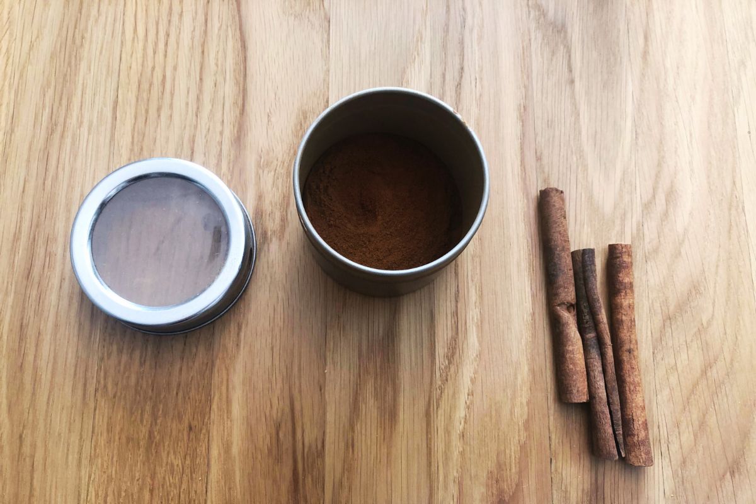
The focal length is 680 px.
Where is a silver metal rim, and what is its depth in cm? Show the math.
Location: (372, 269)
Opposite edges: (320, 114), (450, 259)
Apparent size = √((450 - 320)² + (259 - 114)²) = 195 px
Real size ≈ 5.9 cm
Depth = focal length × real size / apparent size = 680 × 5.9 / 195 = 20.6 cm
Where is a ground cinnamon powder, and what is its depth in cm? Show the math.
Location: (383, 203)
Opposite edges: (309, 174), (460, 233)
Apparent size = √((460 - 309)² + (233 - 174)²) = 162 px
Real size ≈ 5.6 cm
Depth = focal length × real size / apparent size = 680 × 5.6 / 162 = 23.5 cm
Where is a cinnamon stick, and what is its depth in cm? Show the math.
Location: (627, 355)
Opposite edges: (617, 243), (638, 464)
Apparent size = √((638 - 617)² + (464 - 243)²) = 222 px
Real size ≈ 8.1 cm
Depth = focal length × real size / apparent size = 680 × 8.1 / 222 = 24.8 cm
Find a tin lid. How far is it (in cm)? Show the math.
Location: (162, 246)
Opposite edges: (72, 229), (253, 264)
Apparent size = √((253 - 72)² + (264 - 229)²) = 184 px
Real size ≈ 6.5 cm
Depth = focal length × real size / apparent size = 680 × 6.5 / 184 = 24.0 cm
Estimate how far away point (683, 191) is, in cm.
26.4
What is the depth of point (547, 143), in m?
0.261
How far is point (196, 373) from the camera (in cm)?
24.5
